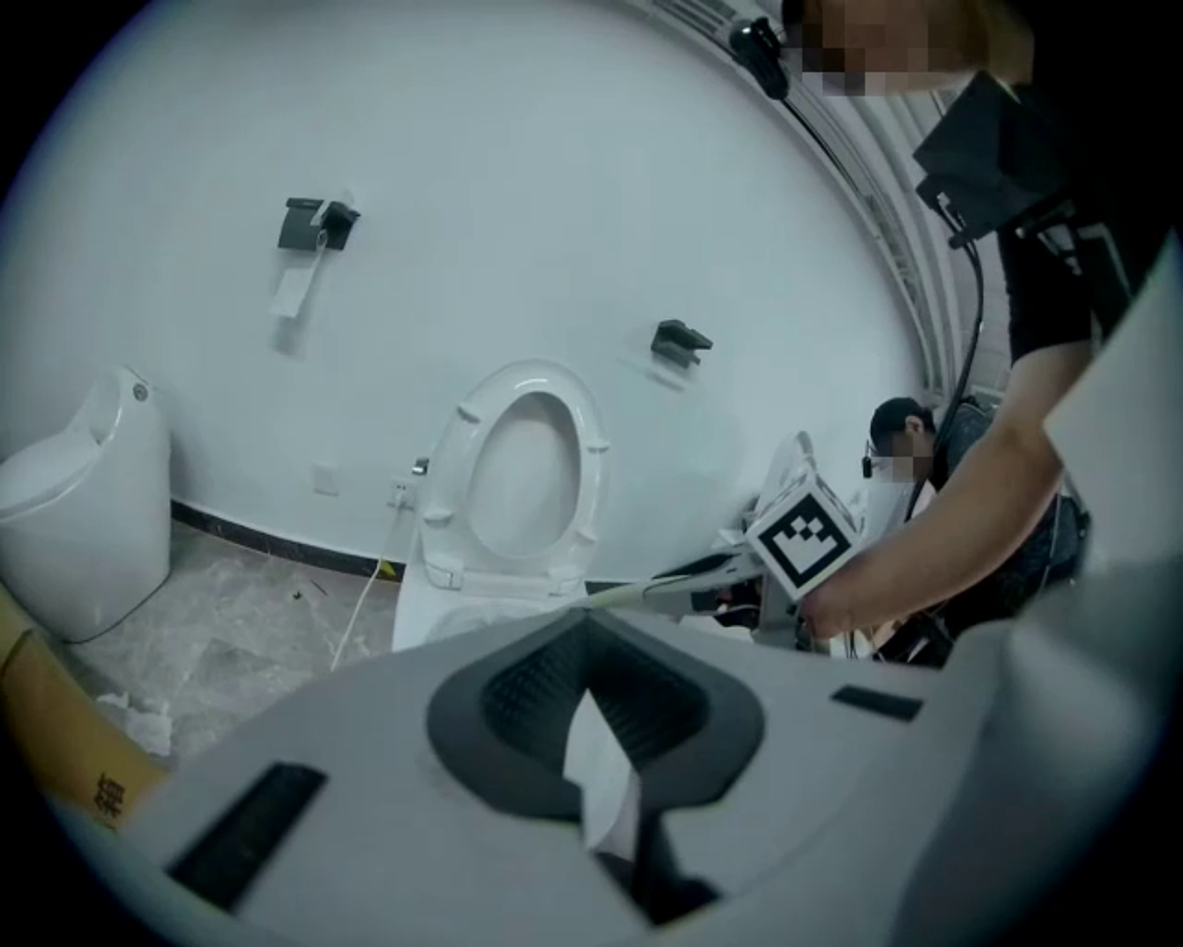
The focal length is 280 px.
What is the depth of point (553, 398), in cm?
51.9
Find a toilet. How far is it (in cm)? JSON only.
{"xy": [511, 553], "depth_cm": 51.6}
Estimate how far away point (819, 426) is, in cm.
135.8
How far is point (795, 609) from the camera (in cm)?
17.5
